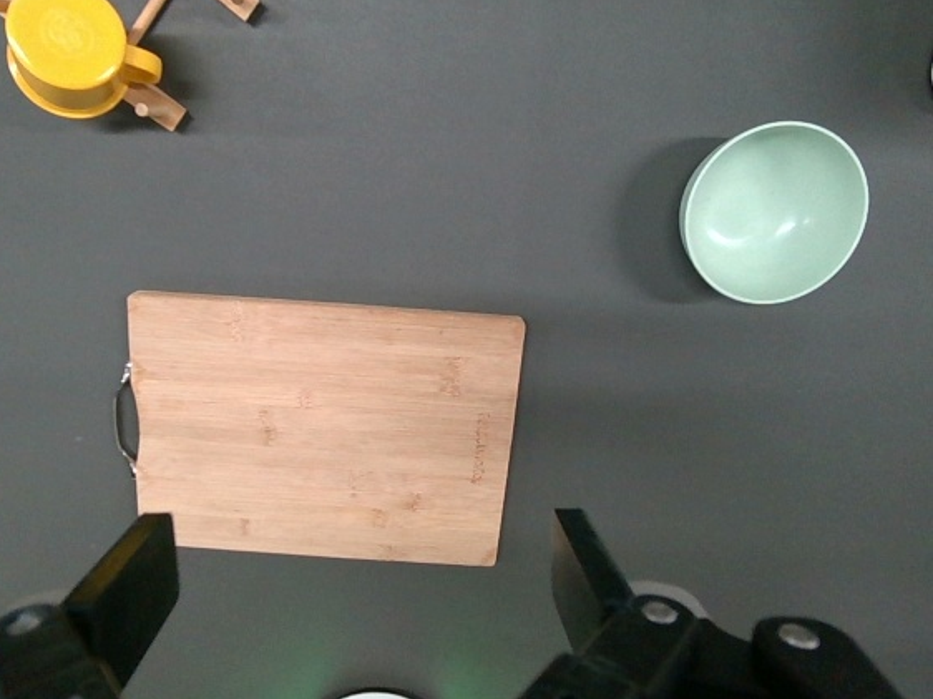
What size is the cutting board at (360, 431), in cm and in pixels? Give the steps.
True span ≈ 32.3 cm
Opposite edges: (138, 416), (509, 442)
Span in pixels = √((509 - 138)² + (442 - 416)²) = 372 px
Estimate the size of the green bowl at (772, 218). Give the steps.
True span ≈ 12.9 cm
Opposite edges: (739, 137), (814, 288)
Span in pixels = √((814 - 739)² + (288 - 137)²) = 169 px
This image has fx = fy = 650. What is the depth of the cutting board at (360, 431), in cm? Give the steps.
Depth = focal length × true span / span in pixels = 650 × 32.3 / 372 = 56.4 cm
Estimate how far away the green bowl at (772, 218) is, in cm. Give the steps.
Depth = focal length × true span / span in pixels = 650 × 12.9 / 169 = 49.6 cm
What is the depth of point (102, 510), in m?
0.592
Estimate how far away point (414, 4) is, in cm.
48.3
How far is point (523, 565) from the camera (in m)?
0.606
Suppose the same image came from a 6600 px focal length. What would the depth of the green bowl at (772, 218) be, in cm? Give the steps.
Depth = focal length × true span / span in pixels = 6600 × 12.9 / 169 = 503.8 cm
